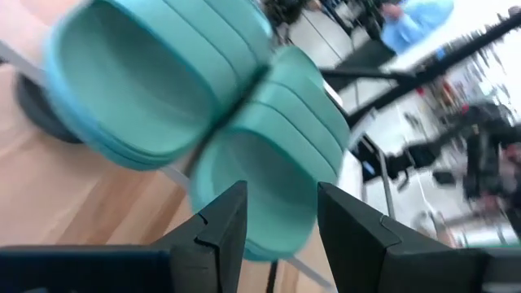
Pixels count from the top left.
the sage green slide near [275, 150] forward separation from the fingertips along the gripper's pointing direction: 0.059 meters
